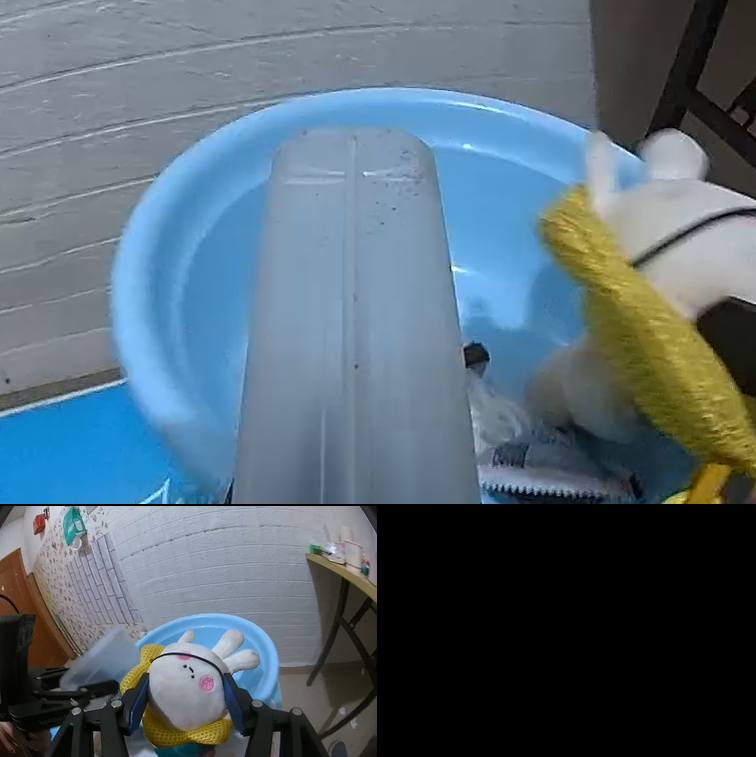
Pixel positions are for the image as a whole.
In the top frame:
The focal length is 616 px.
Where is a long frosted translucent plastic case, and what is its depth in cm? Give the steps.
Location: (353, 447)
Endpoints: (234, 466), (475, 466)
Size in the image = 475 − 234 = 241 px
Physical size ≈ 3.1 cm
Distance = focal length × physical size / size in the image = 616 × 3.1 / 241 = 7.9 cm
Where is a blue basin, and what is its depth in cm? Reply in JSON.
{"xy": [185, 287], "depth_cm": 22.9}
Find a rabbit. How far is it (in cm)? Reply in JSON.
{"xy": [694, 256], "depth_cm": 12.7}
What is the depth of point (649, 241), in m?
0.135
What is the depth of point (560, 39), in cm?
70.5
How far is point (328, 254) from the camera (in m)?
0.098
